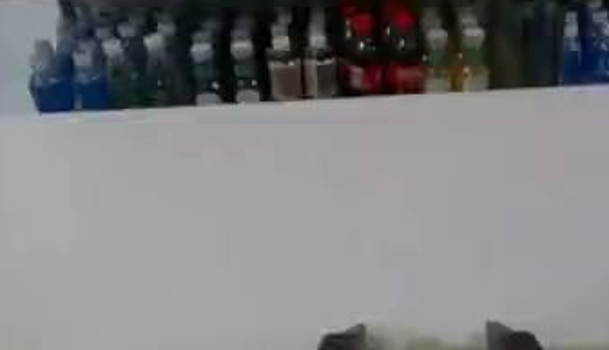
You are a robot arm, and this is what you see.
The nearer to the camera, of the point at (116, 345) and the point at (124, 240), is the point at (116, 345).
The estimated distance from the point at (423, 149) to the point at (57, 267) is 20 cm.
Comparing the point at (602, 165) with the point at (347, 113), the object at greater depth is the point at (347, 113).
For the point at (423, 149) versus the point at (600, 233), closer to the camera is the point at (600, 233).
